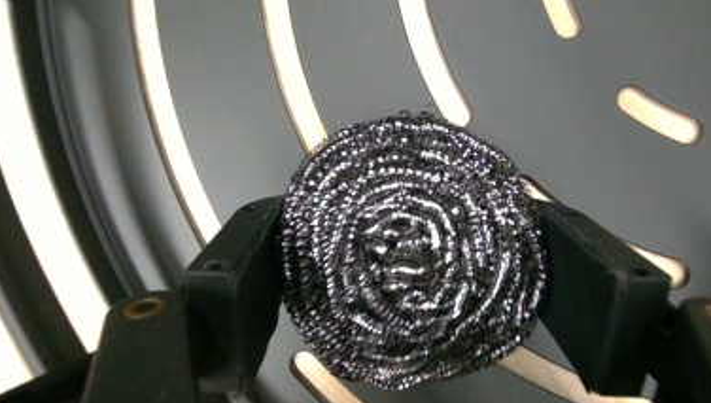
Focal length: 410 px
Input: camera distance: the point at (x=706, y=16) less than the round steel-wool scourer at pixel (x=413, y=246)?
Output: No.
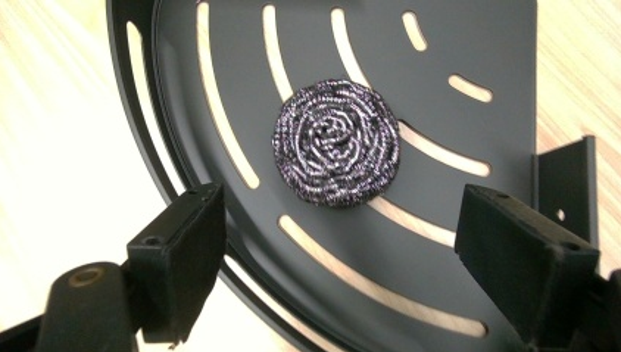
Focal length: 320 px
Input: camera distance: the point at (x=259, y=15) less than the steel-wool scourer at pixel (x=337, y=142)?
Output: No.
